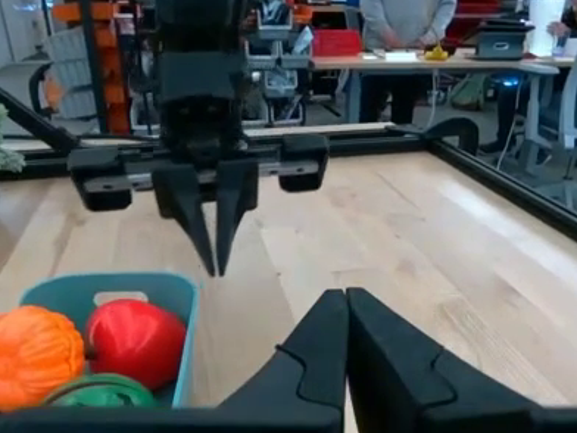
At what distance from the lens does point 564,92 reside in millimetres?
2091

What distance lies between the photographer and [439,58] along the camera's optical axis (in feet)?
7.708

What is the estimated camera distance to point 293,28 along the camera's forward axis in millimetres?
2119

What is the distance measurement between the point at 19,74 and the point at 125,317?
475.8 centimetres

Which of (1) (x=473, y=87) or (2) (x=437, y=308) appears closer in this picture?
(2) (x=437, y=308)

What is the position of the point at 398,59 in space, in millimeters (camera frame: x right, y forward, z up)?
(533, 2307, 759)

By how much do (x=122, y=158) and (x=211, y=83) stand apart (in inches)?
3.34

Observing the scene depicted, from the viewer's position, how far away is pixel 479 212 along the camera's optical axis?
0.522 metres

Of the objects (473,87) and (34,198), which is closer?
(34,198)

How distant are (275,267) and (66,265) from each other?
7.30 inches

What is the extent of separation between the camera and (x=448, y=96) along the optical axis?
3909mm

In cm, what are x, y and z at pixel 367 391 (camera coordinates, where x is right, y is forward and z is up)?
(1.3, 8.0, -3.0)

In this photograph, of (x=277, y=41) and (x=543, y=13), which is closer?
(x=277, y=41)

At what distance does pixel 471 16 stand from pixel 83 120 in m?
2.866

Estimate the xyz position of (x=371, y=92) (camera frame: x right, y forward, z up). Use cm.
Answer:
(46.0, 262.5, 68.4)

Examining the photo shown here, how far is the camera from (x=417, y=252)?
44.3 centimetres

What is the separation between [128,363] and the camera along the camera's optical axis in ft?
0.829

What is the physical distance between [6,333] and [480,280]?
1.127 feet

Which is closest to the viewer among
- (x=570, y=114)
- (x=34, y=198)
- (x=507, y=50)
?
(x=34, y=198)

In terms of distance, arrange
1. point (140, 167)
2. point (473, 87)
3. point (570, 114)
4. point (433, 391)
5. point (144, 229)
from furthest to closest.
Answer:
point (473, 87), point (570, 114), point (144, 229), point (140, 167), point (433, 391)

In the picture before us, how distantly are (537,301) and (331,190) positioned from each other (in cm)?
27.5

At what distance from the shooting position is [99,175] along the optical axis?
13.35 inches

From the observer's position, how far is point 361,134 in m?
0.752
